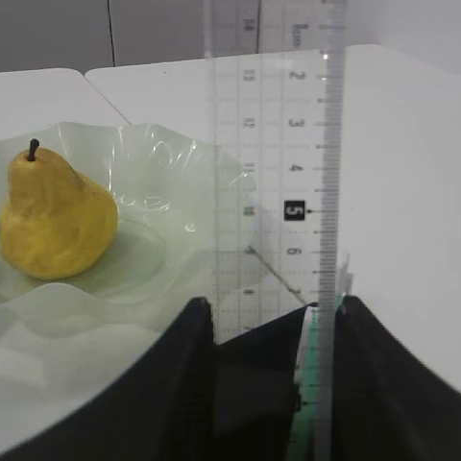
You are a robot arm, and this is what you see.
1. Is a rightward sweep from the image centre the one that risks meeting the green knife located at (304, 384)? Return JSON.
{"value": "yes"}
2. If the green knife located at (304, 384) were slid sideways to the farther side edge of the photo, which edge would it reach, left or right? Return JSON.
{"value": "left"}
